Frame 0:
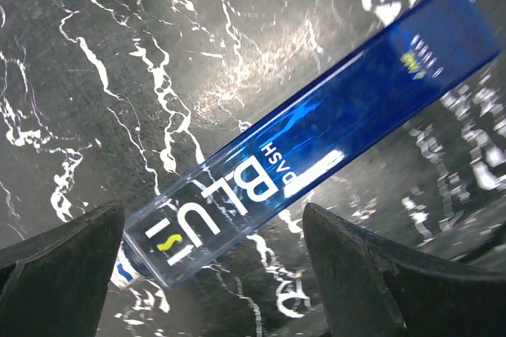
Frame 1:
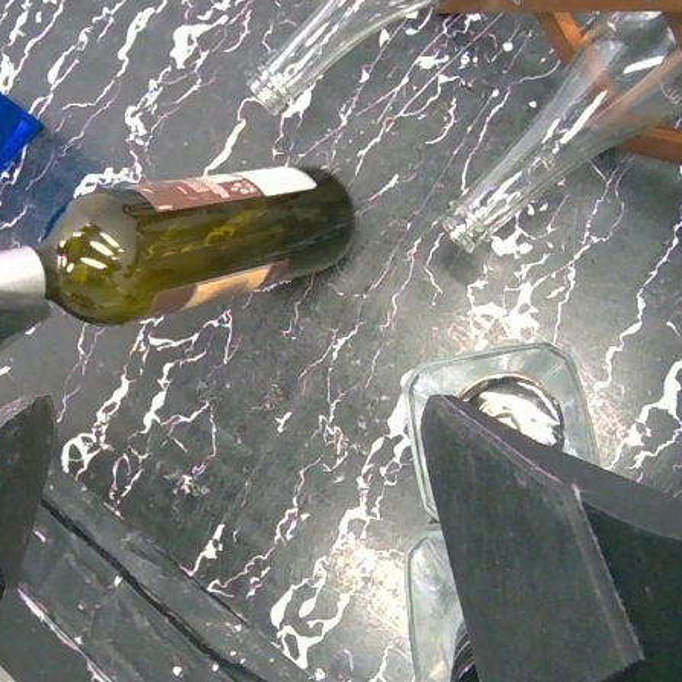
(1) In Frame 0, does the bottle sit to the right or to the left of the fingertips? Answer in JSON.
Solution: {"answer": "right"}
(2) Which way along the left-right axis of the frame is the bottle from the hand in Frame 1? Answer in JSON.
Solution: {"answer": "left"}
